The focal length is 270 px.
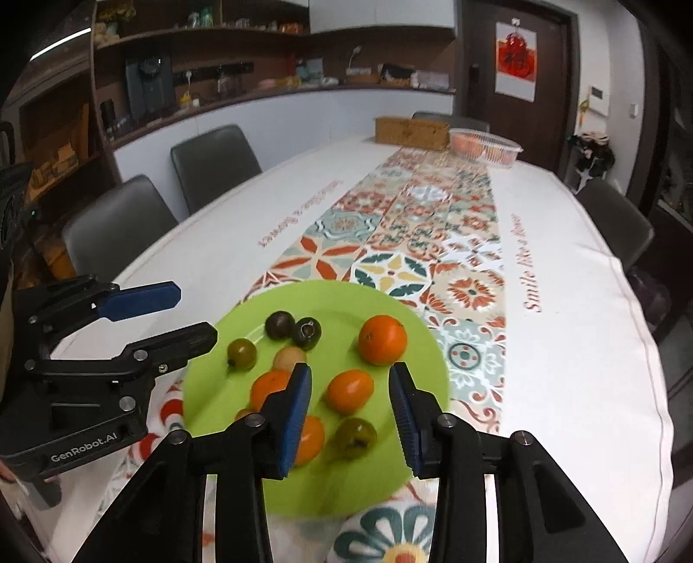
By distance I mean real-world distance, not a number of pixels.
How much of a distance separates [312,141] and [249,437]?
1843 millimetres

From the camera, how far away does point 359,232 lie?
0.389 metres

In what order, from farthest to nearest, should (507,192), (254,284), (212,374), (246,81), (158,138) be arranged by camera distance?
(246,81), (158,138), (507,192), (254,284), (212,374)

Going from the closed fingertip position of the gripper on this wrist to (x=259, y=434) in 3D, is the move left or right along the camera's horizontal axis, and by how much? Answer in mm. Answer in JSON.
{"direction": "left", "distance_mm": 30}

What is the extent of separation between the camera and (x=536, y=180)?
63.1cm

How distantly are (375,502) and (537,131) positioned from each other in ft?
8.112

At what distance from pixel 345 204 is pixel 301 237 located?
0.427 feet

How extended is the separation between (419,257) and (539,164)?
2228 millimetres

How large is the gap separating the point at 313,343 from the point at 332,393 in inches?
2.35

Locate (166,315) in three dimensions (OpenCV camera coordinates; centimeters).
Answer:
(-23.4, 2.2, 28.2)

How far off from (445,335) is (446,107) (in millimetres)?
1789

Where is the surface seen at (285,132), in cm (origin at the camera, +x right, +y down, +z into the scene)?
(-37.3, -95.3, 128.8)

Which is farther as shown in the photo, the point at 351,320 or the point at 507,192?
the point at 507,192

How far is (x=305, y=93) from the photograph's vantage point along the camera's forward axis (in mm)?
1314

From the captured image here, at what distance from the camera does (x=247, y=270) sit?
1.106 feet

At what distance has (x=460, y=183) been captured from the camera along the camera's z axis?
548mm

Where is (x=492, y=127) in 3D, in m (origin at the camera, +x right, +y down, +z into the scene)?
(1.152, -1.389, 1.611)

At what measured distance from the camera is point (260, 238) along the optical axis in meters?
0.392

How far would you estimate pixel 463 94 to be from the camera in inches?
57.41

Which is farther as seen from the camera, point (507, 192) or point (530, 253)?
point (507, 192)

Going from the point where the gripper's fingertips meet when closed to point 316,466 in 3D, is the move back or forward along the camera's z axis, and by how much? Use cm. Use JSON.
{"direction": "forward", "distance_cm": 3.0}

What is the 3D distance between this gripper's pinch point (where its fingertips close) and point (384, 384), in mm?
89

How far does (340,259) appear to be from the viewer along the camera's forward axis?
0.342m

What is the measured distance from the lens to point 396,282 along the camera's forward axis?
0.305 metres

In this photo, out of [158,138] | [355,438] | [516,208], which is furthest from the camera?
[158,138]

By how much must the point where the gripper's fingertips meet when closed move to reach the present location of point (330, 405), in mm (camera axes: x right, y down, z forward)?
(-16, 44, 61)

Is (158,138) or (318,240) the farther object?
(158,138)
